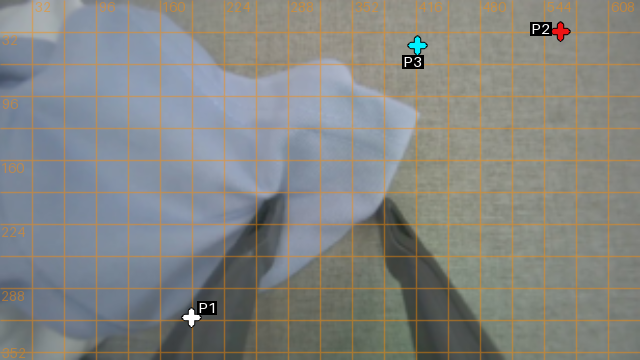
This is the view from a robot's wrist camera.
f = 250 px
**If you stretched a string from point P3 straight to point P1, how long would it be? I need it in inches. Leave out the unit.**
5.2

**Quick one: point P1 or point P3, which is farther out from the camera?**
point P3

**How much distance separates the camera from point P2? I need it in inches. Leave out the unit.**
4.3

